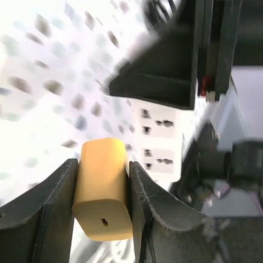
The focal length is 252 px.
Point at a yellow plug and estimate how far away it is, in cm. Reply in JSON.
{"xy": [103, 188], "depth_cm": 11.6}
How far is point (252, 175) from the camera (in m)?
0.408
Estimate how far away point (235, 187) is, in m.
0.447
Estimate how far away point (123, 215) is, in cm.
11.8
